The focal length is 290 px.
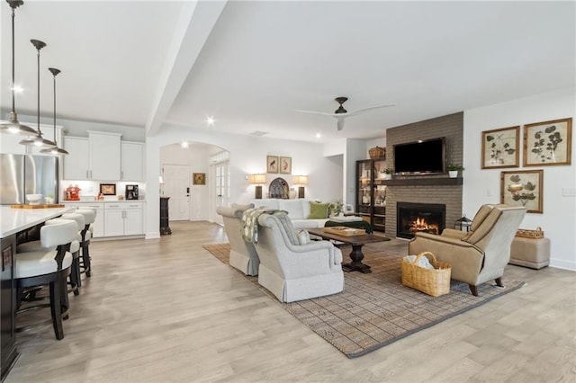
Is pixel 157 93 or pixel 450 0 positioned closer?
pixel 450 0

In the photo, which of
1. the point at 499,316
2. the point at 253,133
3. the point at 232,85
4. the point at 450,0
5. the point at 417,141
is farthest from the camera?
the point at 253,133

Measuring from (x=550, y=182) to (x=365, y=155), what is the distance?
4.94 metres

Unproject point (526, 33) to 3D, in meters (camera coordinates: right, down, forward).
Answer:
(2.33, -1.54, 2.84)

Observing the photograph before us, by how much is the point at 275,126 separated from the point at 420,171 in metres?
3.45

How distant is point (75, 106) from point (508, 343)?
7.09m

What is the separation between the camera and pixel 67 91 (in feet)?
15.1

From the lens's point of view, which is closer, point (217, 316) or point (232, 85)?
point (217, 316)

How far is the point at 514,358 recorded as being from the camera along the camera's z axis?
6.87ft

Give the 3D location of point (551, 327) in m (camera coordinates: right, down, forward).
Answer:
(2.30, 1.19, 2.54)

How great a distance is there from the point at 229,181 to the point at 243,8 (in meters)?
5.93

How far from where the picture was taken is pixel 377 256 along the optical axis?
16.8 ft

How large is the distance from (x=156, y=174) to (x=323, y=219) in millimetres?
4159

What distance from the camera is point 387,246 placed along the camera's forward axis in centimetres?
603

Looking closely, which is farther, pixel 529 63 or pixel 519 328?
pixel 529 63

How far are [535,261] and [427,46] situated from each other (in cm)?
364

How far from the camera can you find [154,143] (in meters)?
7.02

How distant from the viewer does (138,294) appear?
3.27m

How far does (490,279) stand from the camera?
11.1ft

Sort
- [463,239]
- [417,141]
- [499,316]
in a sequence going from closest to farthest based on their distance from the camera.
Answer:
[499,316] → [463,239] → [417,141]

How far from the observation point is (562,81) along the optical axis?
4.12 meters

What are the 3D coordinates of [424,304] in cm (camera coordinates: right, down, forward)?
(141, 117, 300)

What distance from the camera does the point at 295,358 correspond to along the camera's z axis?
207 cm
